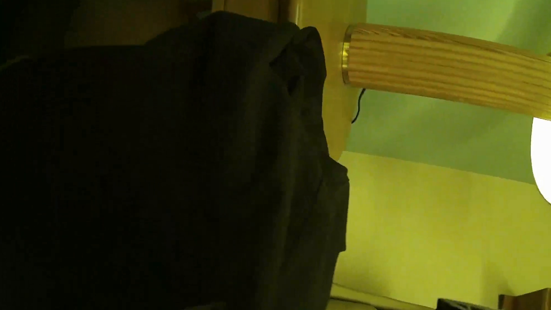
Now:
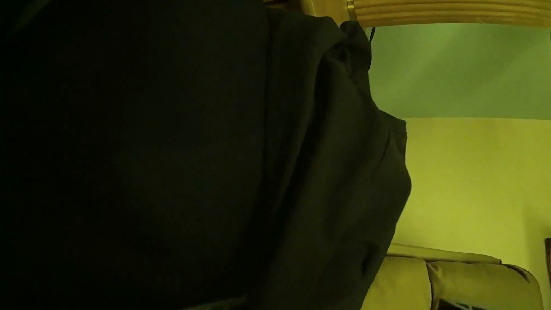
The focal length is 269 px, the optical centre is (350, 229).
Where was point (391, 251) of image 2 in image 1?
[345, 295]
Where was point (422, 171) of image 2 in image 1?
[393, 213]
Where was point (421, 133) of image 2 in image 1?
[397, 175]
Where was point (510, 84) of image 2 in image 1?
[491, 145]
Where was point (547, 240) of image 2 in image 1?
[501, 296]
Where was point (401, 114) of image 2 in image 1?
[385, 153]
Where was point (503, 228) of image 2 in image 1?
[462, 278]
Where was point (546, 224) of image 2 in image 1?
[503, 281]
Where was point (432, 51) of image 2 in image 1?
[422, 103]
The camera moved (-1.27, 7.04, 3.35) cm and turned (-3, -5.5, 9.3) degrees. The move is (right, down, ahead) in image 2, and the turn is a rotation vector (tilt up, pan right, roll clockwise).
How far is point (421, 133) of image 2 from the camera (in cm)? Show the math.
Same point in image 1: (397, 175)
Lens distortion: small
With the camera's turn undone = (397, 175) rotated by (3, 5.5, -9.3) degrees = (414, 150)
Parallax in y = 150 - 133 = 17 px
Pixels from centre = 150 - 229 = -79 px
Depth = (focal length · move down - pixels from centre · move ahead) / parallax = (269 · 7.04 - (-79) · 3.35) / 17 = (1893.76 - (-264.65)) / 17 = 2158.41 / 17 = 127.0 cm
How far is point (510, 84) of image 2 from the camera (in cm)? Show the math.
Same point in image 1: (491, 145)
Lens distortion: too large to triangulate
Estimated depth ≈ 101.7 cm
